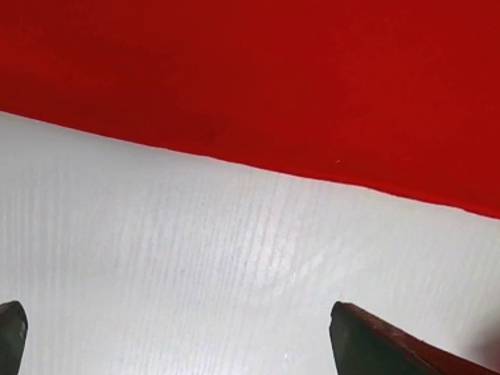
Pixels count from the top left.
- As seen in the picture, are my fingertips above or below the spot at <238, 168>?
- The fingertips appear below the spot at <238, 168> in the picture.
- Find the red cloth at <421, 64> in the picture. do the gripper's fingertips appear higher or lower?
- The gripper's fingertips are lower in the picture.
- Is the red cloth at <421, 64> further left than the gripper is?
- no
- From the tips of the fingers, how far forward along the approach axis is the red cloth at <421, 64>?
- Something like 11.6 centimetres.
